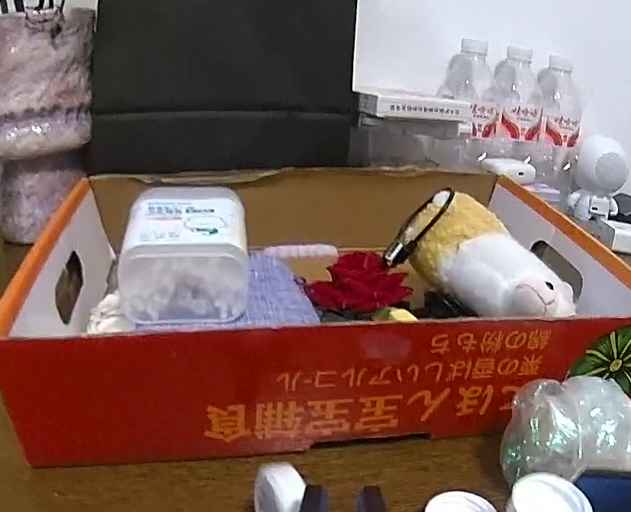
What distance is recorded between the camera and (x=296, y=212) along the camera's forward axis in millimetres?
433

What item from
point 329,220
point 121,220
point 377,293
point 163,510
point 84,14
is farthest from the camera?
point 84,14

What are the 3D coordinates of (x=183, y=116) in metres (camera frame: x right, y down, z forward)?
(-0.126, -0.137, 0.528)

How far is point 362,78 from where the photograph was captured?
65.4 centimetres

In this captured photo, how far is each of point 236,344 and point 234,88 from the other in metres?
0.38

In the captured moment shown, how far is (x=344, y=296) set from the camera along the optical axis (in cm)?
32.0

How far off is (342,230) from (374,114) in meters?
0.14

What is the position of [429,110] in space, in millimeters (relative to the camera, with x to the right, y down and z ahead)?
(105, -141, 518)

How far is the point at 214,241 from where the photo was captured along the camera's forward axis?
265 mm

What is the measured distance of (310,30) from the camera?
20.36 inches

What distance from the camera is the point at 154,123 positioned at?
524 mm

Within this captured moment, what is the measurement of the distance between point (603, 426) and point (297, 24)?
453mm

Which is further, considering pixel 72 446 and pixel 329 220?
pixel 329 220

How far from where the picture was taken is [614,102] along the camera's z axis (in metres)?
0.70

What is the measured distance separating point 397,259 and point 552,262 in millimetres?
116

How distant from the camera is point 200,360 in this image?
0.21 m

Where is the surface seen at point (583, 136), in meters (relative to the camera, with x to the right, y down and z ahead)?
(0.364, -0.180, 0.714)

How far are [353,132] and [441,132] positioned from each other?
0.286 ft

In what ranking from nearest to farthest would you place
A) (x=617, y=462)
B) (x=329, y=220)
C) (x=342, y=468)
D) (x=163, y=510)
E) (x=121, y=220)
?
(x=617, y=462)
(x=163, y=510)
(x=342, y=468)
(x=121, y=220)
(x=329, y=220)

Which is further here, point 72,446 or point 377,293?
point 377,293

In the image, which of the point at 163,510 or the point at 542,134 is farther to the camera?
the point at 542,134

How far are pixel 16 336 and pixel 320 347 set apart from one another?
0.423 feet

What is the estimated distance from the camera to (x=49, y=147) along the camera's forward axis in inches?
19.71
